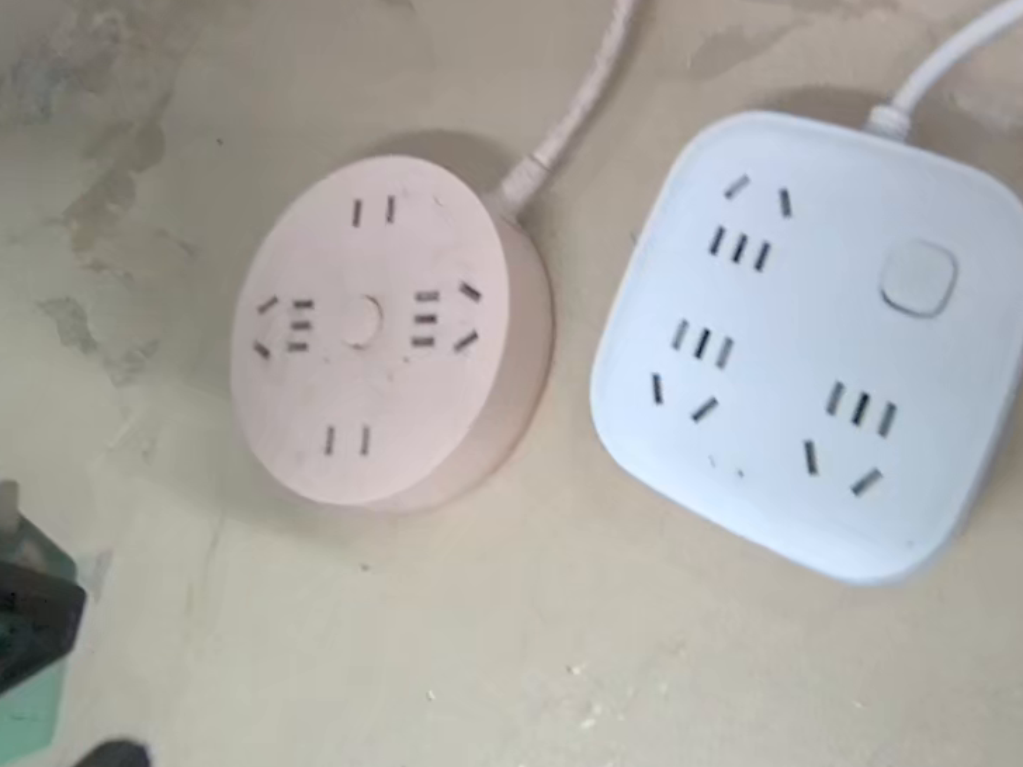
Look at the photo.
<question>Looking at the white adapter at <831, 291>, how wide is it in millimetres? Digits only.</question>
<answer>96</answer>
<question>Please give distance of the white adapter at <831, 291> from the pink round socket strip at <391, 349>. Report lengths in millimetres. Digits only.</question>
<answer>126</answer>
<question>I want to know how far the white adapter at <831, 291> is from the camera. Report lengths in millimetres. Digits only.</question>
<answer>231</answer>
